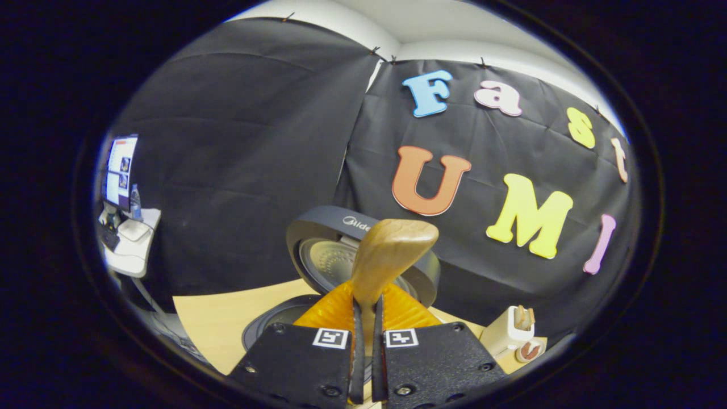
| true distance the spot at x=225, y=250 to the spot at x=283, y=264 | 0.414 metres |
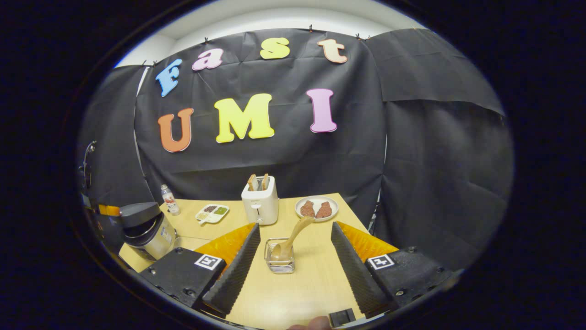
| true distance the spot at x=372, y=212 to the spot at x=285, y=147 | 0.873 metres |
